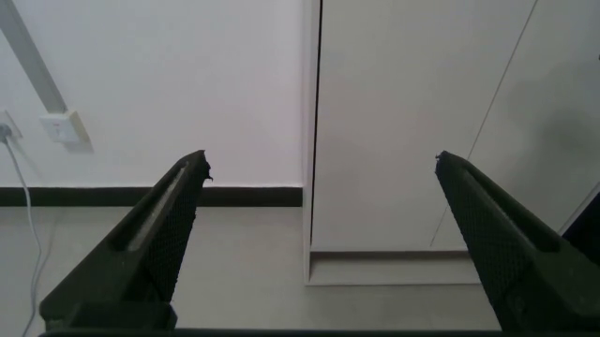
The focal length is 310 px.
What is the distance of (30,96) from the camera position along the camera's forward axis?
1.859 feet

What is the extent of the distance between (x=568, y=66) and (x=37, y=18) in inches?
29.76

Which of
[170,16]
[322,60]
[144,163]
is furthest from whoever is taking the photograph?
[144,163]

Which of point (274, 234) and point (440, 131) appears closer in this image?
point (440, 131)

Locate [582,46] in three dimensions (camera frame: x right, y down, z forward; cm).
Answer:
(30.4, -13.2, 31.7)

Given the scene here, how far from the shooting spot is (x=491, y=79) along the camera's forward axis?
0.336 metres

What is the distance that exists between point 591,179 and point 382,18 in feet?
1.275

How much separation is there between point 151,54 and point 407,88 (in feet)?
1.433

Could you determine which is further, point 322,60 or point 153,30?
point 153,30

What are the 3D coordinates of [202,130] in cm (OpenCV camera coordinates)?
(-19.0, -8.1, 61.2)

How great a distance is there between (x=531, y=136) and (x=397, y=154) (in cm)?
16.9

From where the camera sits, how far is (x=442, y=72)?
331 millimetres

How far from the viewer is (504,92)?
344mm

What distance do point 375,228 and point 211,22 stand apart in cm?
43.0

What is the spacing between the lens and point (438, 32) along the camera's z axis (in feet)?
1.005

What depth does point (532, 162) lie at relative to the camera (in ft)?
1.319

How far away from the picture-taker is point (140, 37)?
0.514 metres

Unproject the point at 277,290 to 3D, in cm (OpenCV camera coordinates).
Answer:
(-3.7, 22.6, 57.2)

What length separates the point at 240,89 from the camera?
22.24 inches

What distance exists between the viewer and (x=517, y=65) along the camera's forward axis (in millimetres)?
327

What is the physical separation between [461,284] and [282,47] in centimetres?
56.1

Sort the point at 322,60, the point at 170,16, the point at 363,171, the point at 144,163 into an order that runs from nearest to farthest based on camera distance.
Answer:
the point at 322,60
the point at 363,171
the point at 170,16
the point at 144,163

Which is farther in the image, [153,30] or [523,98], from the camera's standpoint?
[153,30]
